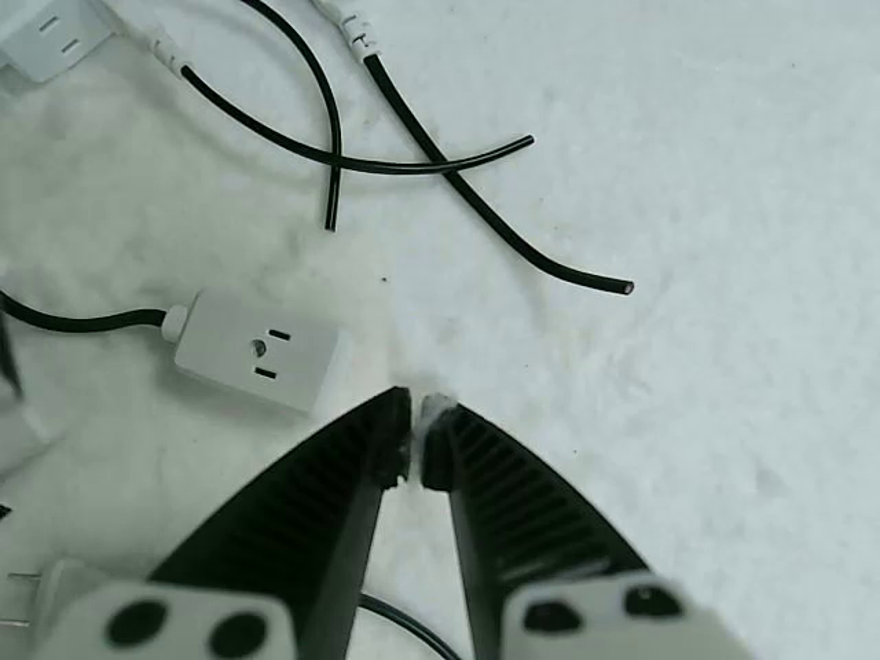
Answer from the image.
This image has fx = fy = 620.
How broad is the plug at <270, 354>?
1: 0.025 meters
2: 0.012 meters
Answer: 1: 0.025 meters
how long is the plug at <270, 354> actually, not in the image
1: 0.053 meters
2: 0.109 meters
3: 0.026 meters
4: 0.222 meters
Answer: 1: 0.053 meters
